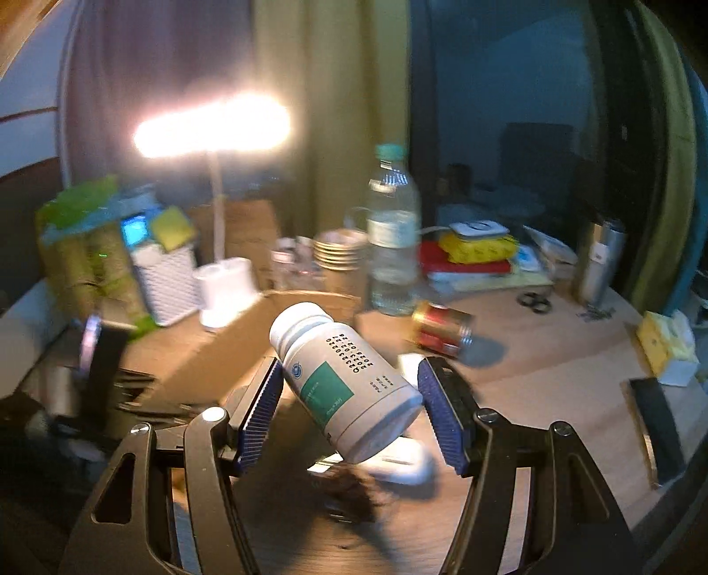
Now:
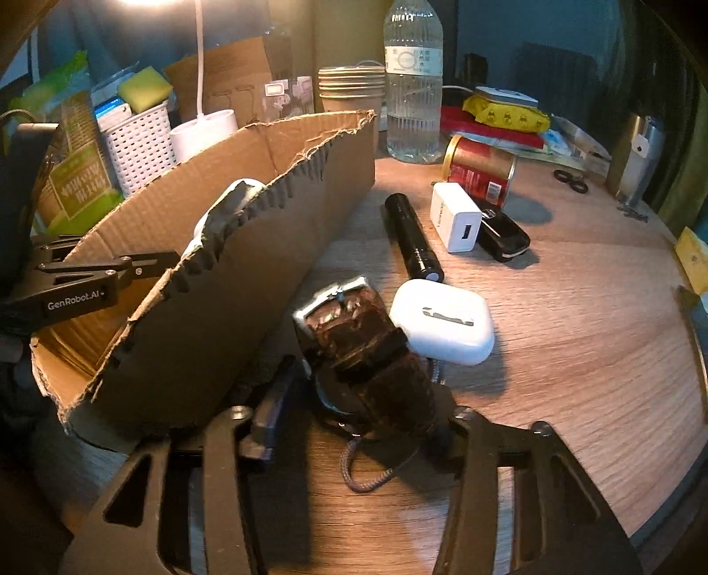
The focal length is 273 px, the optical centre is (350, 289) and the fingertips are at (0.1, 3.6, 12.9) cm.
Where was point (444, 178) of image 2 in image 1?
[412, 340]
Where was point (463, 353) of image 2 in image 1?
[407, 479]
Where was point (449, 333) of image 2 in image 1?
[397, 468]
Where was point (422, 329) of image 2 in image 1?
[379, 466]
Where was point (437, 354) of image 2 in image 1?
[389, 479]
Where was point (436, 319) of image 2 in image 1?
[388, 462]
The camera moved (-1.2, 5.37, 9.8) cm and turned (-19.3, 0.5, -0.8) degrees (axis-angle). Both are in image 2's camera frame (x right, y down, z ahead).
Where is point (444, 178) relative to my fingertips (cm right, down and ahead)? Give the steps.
In image 1: (412, 340)
Lens distortion: too large to triangulate
Depth by eye ~ 21.9 cm
Right of the camera ~ 8.4 cm
Down from the camera ~ -9.9 cm
Offset = (right, down, depth) - fingertips = (8.4, -9.9, 21.9) - (0.1, 3.6, 12.9) = (8.3, -13.5, 9.0) cm
Between the fingers? no
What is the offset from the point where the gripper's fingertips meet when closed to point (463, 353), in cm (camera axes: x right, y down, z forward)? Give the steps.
In image 1: (407, 479)
Lens distortion: large, but it mostly cancels out here
With the camera's turn undone = (407, 479) rotated by (19.3, -0.5, 0.8) degrees = (395, 365)
Disparity in x = 395 - 463 = -68 px
Pixels from centre = 395 - 350 = 45 px
Depth = (focal length * move right - pixels from centre * move ahead) / disparity = (273 * (-1.2) - 45 * 9.8) / (-68) = (-327.6 - 441) / (-68) = -768.6 / (-68) = 11.3 cm
Right of the camera ~ 5.1 cm
Down from the camera ~ 2.9 cm
Offset = (right, down, depth) - fingertips = (5.1, 2.9, 11.3) - (0.1, 3.6, 12.9) = (5.0, -0.7, -1.6) cm
Between the fingers? maybe
